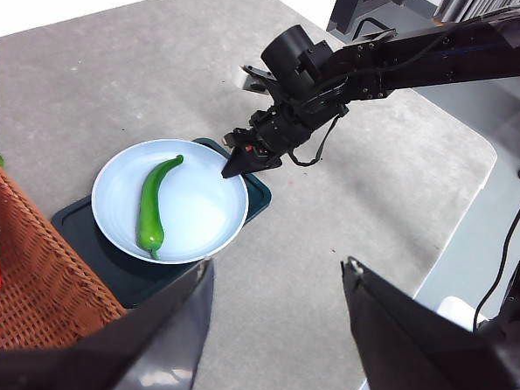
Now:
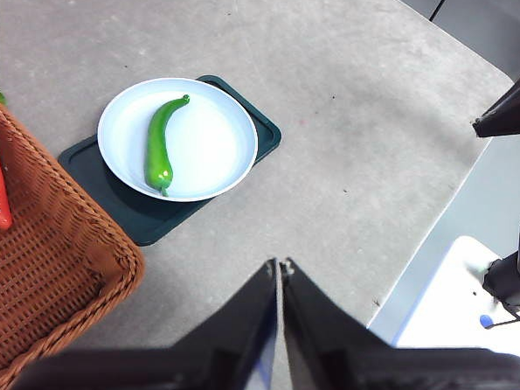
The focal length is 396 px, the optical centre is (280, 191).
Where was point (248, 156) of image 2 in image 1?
[238, 217]
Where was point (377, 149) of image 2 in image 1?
[363, 210]
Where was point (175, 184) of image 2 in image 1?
[165, 246]
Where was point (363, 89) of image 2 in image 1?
[349, 151]
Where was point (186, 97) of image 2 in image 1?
[180, 157]
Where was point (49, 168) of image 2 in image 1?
[42, 230]
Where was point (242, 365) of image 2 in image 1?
on the gripper
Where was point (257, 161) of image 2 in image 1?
[247, 221]
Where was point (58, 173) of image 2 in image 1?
[51, 235]
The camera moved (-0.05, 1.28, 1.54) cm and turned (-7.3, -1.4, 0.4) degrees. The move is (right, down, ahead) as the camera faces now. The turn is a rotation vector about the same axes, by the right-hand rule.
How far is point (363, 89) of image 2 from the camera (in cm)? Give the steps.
Same point in image 1: (349, 151)
Lens distortion: small
Without the rotation = (349, 151) rotated by (7.3, 1.4, -0.4) degrees = (360, 98)
Shift in y = 98 - 89 = 9 px, too small to triangulate
Estimated depth ≈ 70.3 cm
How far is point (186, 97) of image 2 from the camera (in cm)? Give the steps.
Same point in image 1: (180, 157)
Lens distortion: small
Without the rotation = (180, 157) rotated by (7.3, 1.4, -0.4) degrees = (188, 106)
Shift in y = 106 - 97 = 9 px, too small to triangulate
Estimated depth ≈ 57.8 cm
